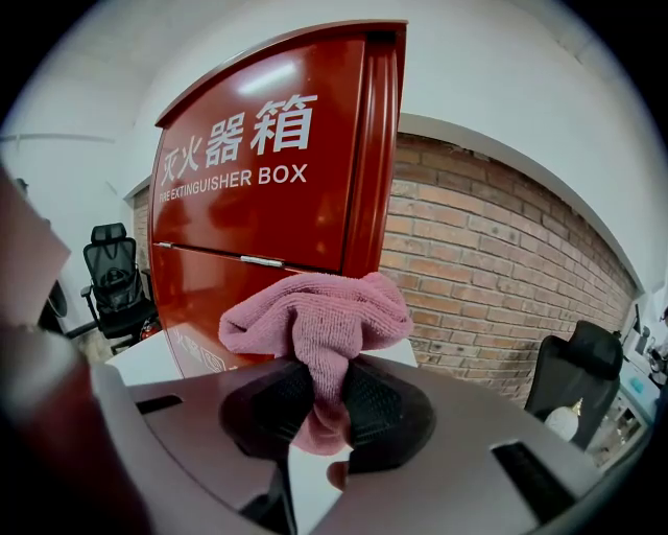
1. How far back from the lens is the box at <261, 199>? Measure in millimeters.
95 mm
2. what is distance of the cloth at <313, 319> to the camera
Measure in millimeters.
75 mm
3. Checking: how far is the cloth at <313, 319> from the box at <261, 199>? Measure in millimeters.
85 mm
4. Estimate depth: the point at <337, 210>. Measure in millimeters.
86 mm
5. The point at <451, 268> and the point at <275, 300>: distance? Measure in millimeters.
568 mm
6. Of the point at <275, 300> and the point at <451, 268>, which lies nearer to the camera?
the point at <275, 300>
